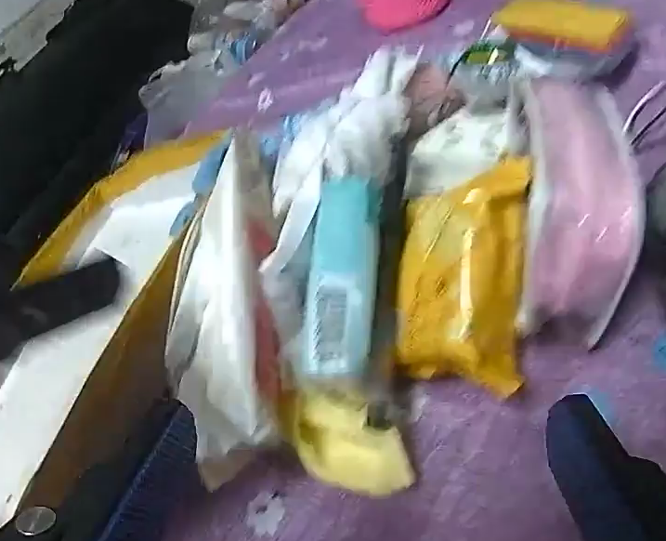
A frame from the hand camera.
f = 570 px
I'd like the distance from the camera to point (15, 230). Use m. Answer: roughly 1.126 meters
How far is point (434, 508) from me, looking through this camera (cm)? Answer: roughly 18.6 centimeters
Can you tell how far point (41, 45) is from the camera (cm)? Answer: roughly 140.4 centimeters
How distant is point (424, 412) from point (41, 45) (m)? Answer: roughly 1.619 meters
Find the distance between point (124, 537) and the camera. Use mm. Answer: roughly 79 millimeters
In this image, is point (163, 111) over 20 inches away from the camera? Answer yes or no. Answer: yes
